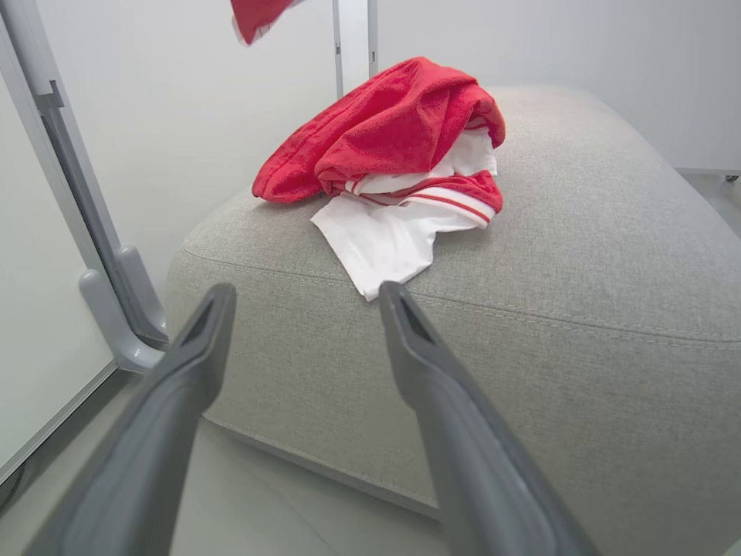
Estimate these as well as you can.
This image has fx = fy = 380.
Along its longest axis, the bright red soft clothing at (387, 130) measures 22.3 cm.
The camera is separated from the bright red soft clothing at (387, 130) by 32.1 cm.
